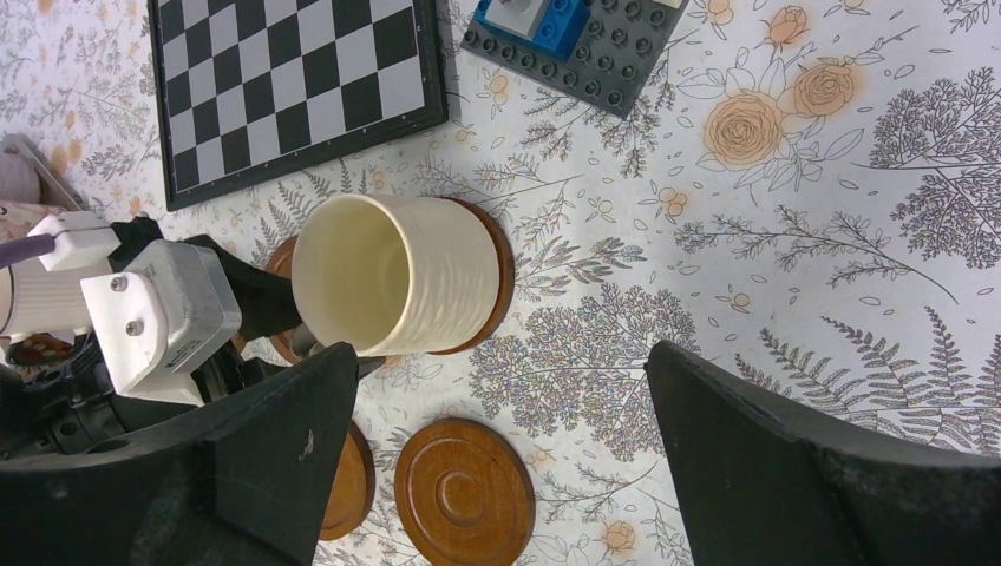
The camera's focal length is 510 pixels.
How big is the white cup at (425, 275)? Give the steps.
True size: about 12.5 cm
Edge pixels: (292, 275), (499, 275)
Size in pixels = 499 - 292 = 207 px
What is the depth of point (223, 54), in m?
0.438
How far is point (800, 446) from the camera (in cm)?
7.3
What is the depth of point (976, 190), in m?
0.232
